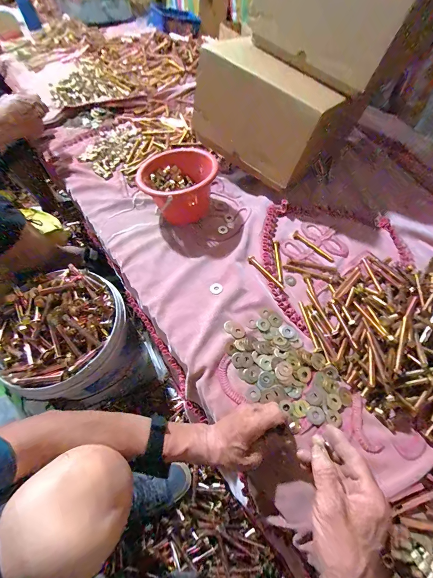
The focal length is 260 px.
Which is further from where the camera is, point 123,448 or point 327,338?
point 327,338

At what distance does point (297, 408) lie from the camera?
0.429 metres

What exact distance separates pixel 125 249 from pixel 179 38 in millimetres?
1135

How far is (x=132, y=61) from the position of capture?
106.0cm

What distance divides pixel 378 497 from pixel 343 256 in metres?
0.439

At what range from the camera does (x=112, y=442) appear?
0.325 metres

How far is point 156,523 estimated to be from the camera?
1.884 ft

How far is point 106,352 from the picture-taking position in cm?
59.6

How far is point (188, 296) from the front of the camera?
53.3 centimetres

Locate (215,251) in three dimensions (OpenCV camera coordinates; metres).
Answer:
(-0.001, -0.085, 0.591)

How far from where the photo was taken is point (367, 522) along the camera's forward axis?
25.5 centimetres

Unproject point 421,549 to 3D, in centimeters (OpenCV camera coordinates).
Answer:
(26.6, 33.9, 34.2)

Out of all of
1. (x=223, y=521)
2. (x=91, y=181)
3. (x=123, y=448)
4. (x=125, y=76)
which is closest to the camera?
(x=123, y=448)

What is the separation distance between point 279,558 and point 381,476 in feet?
1.264

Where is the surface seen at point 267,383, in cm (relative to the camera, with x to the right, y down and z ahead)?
(8.6, 16.0, 44.6)

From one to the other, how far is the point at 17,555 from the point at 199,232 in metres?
0.552

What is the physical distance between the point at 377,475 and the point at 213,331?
0.325 meters

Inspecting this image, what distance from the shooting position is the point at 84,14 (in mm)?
1540

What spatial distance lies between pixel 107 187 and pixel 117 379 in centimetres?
52.2

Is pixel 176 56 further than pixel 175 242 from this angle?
Yes

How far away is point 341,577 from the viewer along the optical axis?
23.8 centimetres

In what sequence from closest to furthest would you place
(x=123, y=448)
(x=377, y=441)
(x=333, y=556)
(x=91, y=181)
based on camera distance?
(x=333, y=556), (x=123, y=448), (x=377, y=441), (x=91, y=181)

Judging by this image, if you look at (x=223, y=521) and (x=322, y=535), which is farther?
(x=223, y=521)
